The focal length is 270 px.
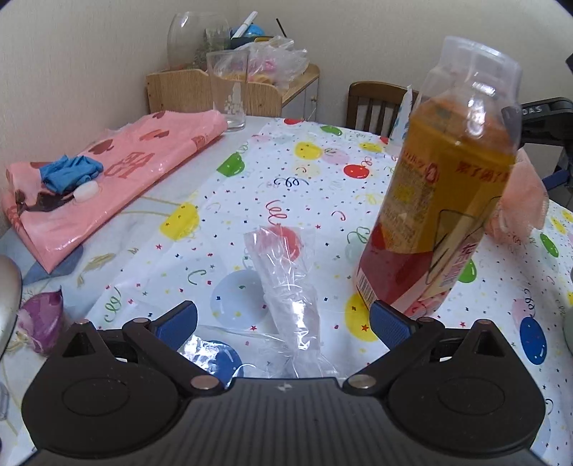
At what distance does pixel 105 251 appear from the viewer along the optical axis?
0.21 m

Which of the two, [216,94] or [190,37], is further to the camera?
[190,37]

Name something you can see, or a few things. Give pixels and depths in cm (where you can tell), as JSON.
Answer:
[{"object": "bunched blue cloth", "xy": [68, 172], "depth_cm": 26.8}, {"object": "clear drinking glass", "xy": [229, 90]}, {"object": "crumpled clear plastic bag", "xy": [287, 287]}, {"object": "small white cap", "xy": [86, 192], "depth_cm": 25.5}]

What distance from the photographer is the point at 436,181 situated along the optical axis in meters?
0.11

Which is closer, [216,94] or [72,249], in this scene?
[72,249]

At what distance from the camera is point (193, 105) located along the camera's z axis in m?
0.51

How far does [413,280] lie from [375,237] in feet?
0.12

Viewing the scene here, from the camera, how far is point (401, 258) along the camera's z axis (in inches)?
5.53

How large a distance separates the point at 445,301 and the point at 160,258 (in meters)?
0.24

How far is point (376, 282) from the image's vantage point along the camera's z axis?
0.16 metres

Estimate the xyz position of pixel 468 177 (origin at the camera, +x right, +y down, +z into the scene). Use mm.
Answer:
(81, -27, 96)

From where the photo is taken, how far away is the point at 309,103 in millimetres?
811

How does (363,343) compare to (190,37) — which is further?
(190,37)

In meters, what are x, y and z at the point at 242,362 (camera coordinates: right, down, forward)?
(-0.026, 0.078, 0.154)

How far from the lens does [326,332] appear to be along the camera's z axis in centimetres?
17.3

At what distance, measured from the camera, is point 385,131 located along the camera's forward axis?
97.7 cm

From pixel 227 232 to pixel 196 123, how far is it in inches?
9.38

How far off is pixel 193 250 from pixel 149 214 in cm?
7.9
